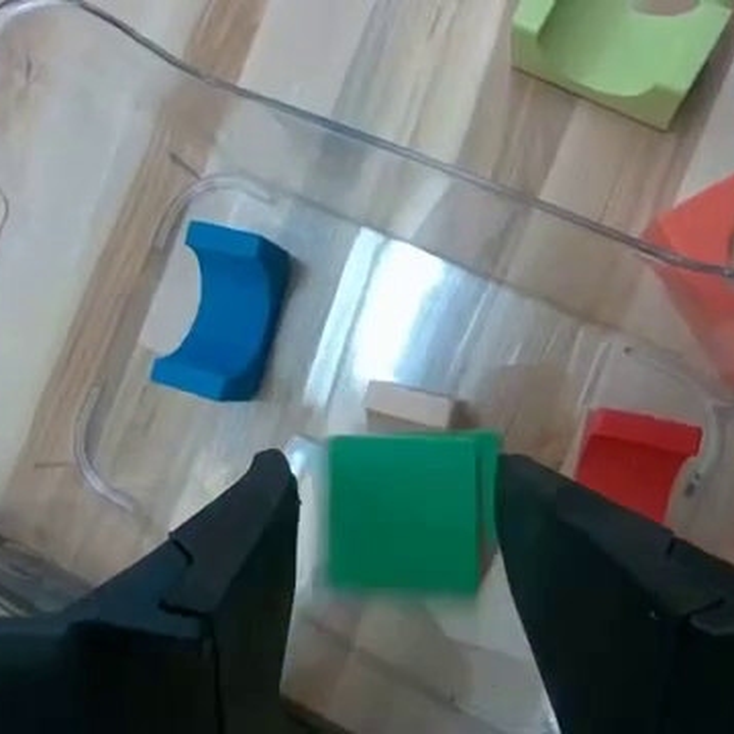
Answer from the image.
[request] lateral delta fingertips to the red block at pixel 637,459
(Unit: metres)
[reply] 0.083 m to the right
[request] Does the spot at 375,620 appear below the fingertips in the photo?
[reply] yes
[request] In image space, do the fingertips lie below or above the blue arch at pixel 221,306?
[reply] below
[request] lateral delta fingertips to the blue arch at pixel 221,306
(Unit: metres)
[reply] 0.053 m to the left
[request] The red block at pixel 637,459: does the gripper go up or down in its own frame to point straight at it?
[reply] down
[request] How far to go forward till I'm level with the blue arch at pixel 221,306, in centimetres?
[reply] 14.5 cm
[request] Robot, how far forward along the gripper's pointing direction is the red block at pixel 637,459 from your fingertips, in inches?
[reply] 3.4 in
